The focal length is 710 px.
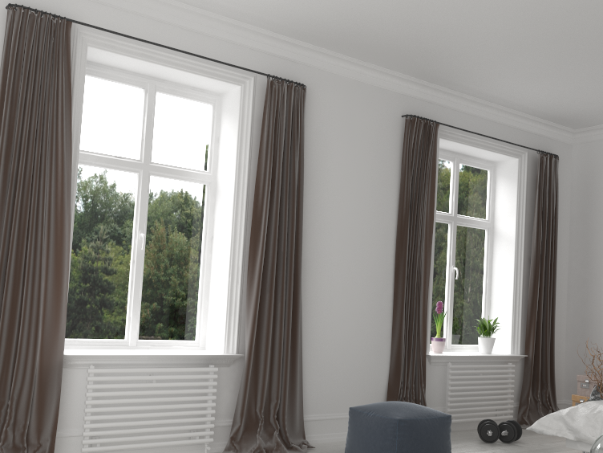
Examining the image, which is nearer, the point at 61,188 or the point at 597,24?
the point at 61,188

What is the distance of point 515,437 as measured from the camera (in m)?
5.73

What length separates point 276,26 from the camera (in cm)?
519

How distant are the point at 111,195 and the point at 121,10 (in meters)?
1.22

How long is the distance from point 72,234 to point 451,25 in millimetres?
2881

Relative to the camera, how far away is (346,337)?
222 inches

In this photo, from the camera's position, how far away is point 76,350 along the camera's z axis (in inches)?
182

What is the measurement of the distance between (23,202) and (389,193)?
2940 millimetres

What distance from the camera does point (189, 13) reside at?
4964 mm

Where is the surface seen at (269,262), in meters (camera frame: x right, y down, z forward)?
(-0.23, 0.26, 5.12)

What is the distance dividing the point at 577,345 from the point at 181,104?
15.2 feet

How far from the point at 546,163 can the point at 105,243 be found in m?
4.40

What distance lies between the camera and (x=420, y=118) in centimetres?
610

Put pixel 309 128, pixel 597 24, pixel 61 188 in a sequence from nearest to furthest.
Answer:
1. pixel 61 188
2. pixel 597 24
3. pixel 309 128

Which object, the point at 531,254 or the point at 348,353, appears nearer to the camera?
the point at 348,353

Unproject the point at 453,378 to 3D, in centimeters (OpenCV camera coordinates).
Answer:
(133, 133, 614)

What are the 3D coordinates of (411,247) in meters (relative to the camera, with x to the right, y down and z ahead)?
(0.94, 0.18, 6.01)

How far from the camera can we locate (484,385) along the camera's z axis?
20.9 ft

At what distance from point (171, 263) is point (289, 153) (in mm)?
1175

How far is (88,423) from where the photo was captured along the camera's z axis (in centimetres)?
436

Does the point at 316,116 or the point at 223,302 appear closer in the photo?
the point at 223,302

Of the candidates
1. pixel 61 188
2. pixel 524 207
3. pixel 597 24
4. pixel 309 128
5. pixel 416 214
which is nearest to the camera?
pixel 61 188

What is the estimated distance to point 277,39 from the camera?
5.35m
